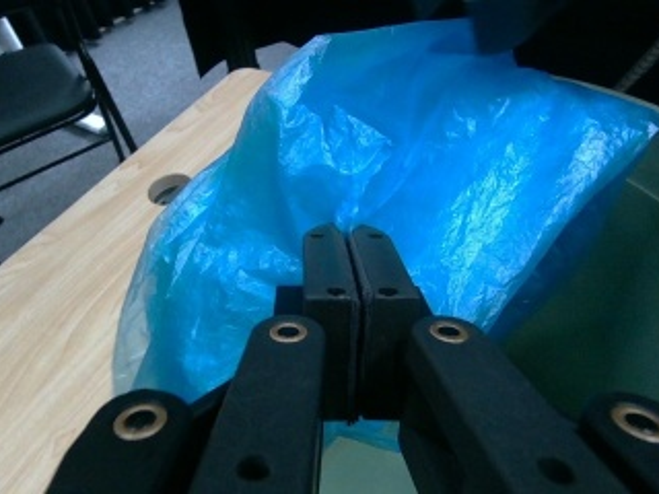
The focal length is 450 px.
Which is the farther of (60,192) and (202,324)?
(60,192)

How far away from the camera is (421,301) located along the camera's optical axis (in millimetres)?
79

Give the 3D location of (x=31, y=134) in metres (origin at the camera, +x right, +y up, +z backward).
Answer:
(-0.642, 0.242, -0.920)

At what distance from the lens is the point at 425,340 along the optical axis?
70mm

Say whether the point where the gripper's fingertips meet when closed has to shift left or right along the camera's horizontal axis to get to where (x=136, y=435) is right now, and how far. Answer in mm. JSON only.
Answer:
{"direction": "left", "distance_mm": 26}

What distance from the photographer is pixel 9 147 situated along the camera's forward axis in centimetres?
90.5

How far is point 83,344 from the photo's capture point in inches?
13.97

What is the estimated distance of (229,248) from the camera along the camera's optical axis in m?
0.119

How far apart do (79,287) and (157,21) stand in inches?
87.79

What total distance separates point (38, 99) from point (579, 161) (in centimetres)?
112.6

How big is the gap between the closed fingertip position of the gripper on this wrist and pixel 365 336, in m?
0.035

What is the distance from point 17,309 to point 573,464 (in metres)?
0.452

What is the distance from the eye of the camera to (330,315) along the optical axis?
7.9 centimetres

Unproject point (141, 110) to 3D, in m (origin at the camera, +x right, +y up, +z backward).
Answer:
(-0.725, 0.527, -1.673)

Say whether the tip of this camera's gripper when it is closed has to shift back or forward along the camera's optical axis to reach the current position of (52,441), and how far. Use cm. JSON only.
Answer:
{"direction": "forward", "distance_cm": 19.1}

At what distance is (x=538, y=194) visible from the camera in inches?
4.81

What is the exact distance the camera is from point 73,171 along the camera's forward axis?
1452mm

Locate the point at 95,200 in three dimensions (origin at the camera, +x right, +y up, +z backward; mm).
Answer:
(-255, 50, -470)

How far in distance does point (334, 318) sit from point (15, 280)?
0.439m

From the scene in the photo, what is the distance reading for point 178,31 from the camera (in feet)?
6.844

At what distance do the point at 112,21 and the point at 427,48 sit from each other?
2.443 m

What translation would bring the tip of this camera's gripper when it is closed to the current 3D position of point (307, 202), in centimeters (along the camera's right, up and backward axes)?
(-0.8, 2.0, -1.2)

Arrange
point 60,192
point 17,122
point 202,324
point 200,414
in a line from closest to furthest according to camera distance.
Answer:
point 200,414
point 202,324
point 17,122
point 60,192

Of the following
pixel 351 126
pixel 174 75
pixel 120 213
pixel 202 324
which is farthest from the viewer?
pixel 174 75

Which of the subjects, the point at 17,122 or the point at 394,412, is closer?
the point at 394,412

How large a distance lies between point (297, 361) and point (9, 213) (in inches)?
64.30

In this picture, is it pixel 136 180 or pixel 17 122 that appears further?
pixel 17 122
